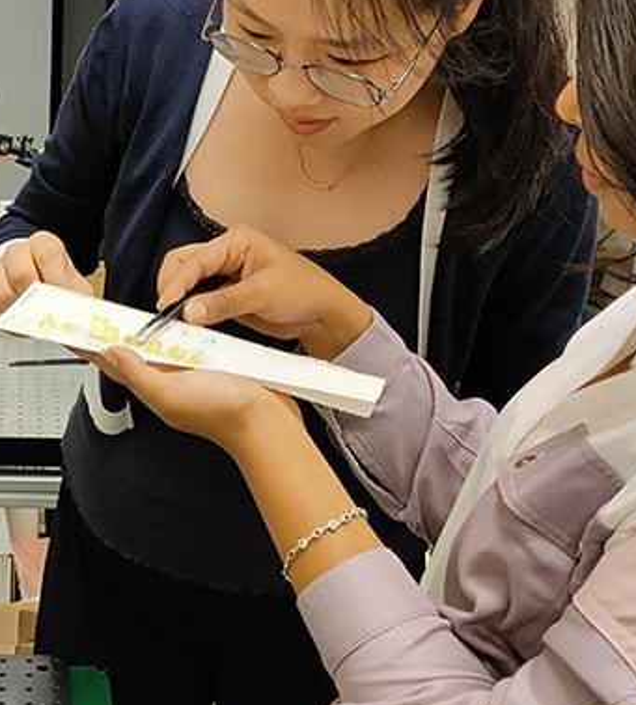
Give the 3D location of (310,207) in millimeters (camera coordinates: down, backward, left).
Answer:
(-136, -1043, 7)

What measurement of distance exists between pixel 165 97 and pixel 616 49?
56 centimetres

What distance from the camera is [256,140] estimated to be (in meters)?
1.05

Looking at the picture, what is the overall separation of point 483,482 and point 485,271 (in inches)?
11.3

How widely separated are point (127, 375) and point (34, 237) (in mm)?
296

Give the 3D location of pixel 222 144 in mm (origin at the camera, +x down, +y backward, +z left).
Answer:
(-196, -1043, 90)

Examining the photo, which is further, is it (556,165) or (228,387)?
(556,165)

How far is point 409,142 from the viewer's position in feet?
3.41

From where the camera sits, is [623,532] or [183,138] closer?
[623,532]

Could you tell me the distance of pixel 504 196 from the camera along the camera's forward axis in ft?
3.22

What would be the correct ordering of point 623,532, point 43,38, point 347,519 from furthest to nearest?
point 43,38
point 347,519
point 623,532

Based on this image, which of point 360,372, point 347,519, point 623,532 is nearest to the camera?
point 623,532

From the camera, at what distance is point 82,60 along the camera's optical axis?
1086 mm

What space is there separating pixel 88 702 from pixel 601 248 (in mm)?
648

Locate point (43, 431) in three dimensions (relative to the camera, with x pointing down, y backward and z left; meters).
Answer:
(0.11, -1.58, 0.39)

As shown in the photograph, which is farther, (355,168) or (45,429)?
(45,429)

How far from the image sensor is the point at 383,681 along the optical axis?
2.13 feet

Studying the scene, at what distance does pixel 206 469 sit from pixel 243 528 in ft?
0.22

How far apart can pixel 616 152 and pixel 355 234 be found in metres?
0.47

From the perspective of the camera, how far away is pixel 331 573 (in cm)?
69

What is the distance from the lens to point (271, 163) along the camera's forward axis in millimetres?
1050

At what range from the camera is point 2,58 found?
5034 millimetres

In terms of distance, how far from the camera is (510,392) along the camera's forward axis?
1137 millimetres
